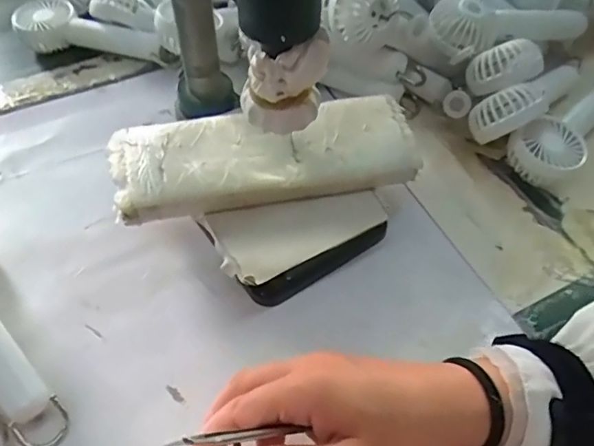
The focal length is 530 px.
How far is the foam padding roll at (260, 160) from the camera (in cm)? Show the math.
Edge pixels: (112, 179), (412, 133)
Physical span ≈ 22.0 cm
Span in the image = sqrt((412 - 112)^2 + (179 - 133)^2) = 304 px
Depth = focal length * physical span / span in the image = 530 * 22.0 / 304 = 38.4 cm
